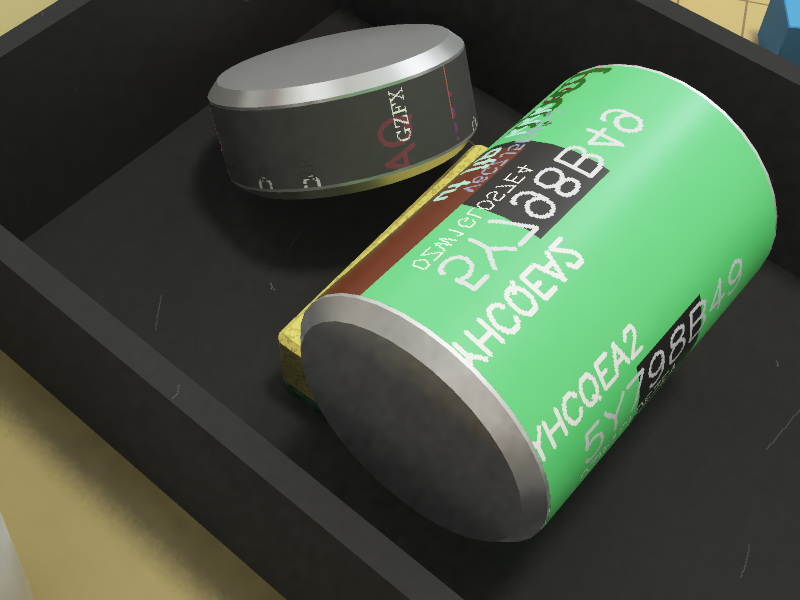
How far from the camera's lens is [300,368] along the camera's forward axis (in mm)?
319

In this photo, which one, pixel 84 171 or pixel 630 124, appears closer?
pixel 630 124

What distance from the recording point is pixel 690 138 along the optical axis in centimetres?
26.4

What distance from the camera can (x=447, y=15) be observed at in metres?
0.40

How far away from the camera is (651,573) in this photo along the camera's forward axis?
0.31 meters

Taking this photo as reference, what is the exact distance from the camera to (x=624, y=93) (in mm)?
272

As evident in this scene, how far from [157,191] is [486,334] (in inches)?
7.69

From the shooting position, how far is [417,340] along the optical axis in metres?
0.23

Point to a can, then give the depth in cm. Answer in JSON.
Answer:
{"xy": [540, 299], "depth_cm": 23.3}

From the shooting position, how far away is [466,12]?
0.40 meters

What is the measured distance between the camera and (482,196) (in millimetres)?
252

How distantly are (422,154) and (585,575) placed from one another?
0.433 feet

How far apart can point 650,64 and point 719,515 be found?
5.65 inches

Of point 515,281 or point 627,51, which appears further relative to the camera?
point 627,51

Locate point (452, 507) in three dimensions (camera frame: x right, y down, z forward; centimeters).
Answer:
(1.2, 4.9, 26.0)

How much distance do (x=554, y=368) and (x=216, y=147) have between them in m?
0.21

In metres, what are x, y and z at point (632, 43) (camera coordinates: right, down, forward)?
(0.075, -0.083, 0.353)

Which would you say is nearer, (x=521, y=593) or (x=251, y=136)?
(x=521, y=593)
